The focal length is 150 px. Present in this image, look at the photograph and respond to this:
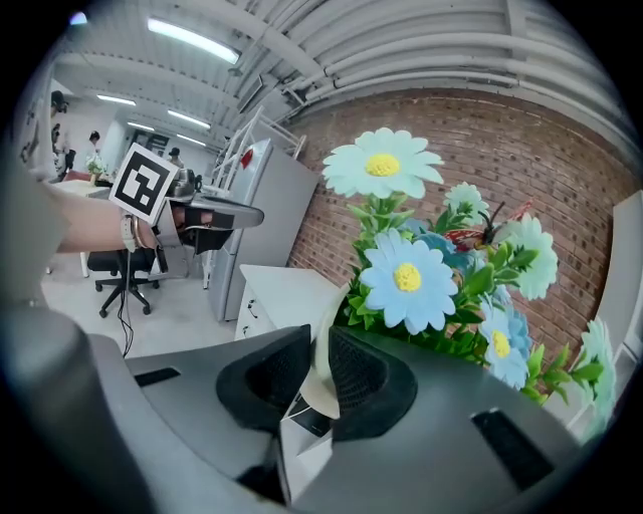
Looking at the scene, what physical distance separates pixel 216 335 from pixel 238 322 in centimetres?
39.6

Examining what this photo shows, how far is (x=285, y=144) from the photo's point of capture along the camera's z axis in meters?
1.529

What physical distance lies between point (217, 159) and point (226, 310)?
3672 mm

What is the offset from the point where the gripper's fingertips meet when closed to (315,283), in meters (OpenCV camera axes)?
(-0.033, 0.128, 0.864)

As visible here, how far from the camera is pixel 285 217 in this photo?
1.180m

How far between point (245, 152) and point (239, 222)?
1255 mm

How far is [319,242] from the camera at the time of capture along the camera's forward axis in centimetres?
124.3

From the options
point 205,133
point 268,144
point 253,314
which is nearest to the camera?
point 253,314

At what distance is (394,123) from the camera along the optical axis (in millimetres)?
865

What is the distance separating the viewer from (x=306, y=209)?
4.241ft

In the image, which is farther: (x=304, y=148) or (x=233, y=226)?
(x=304, y=148)

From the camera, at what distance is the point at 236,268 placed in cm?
105.2

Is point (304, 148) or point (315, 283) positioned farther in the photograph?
point (304, 148)

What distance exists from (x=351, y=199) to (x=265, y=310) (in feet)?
3.067

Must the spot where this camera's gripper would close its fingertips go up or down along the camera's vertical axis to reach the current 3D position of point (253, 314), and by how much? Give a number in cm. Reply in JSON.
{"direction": "down", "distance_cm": 25.2}

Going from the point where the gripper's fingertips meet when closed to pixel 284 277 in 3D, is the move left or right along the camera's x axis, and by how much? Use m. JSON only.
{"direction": "left", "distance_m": 0.211}

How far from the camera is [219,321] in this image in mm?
1129

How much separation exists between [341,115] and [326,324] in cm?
186.8

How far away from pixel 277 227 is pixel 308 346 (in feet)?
3.790

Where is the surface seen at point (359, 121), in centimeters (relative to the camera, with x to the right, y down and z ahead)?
(33.0, -119.5, 107.4)

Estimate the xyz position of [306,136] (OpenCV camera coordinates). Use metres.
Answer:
(-0.183, -1.452, 1.554)

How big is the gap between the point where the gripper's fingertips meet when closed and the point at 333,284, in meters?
0.979

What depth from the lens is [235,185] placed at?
1082 mm

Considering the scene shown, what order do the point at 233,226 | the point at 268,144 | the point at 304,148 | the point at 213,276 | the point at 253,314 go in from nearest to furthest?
the point at 233,226
the point at 253,314
the point at 268,144
the point at 213,276
the point at 304,148

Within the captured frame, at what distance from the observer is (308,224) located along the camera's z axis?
1.352 meters

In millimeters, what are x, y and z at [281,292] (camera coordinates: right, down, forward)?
(-191, 176, 698)

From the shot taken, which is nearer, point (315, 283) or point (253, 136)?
point (315, 283)
